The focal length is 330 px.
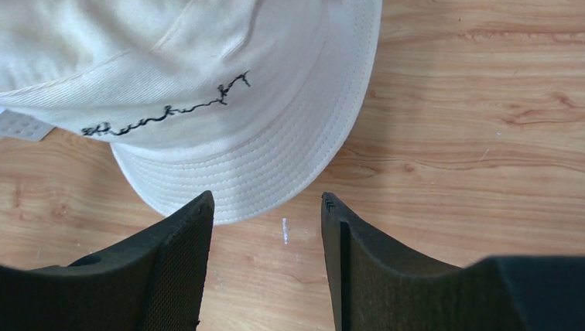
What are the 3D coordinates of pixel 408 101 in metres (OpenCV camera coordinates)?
(0.113, -0.063, 0.328)

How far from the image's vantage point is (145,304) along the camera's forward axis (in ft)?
0.244

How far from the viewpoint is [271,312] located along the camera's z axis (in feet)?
1.090

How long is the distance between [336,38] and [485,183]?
19.9 cm

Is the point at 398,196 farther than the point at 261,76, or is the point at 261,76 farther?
the point at 398,196

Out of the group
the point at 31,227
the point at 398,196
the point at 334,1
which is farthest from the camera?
the point at 31,227

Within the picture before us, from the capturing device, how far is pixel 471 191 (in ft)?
0.985

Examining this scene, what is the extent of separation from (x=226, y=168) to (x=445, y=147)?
214 millimetres

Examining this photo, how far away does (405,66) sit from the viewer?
335 mm

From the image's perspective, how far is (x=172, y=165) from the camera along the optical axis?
0.202m

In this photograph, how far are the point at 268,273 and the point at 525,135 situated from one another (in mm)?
269

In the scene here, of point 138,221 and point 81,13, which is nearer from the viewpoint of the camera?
point 81,13

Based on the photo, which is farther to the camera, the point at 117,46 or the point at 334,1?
the point at 334,1

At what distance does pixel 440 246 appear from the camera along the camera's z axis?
0.300m

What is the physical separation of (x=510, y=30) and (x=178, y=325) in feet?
1.194

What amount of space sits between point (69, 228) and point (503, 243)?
48.8 centimetres

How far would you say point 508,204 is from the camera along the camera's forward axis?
0.954 feet

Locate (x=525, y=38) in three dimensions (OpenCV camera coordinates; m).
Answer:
(0.214, -0.117, 0.308)

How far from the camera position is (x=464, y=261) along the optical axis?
29.3cm

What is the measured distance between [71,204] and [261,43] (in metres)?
0.406

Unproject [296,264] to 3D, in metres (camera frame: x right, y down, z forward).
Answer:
(0.004, 0.098, 0.333)

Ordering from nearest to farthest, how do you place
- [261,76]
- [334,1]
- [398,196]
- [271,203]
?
[261,76] → [334,1] → [271,203] → [398,196]

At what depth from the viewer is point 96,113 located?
0.469ft
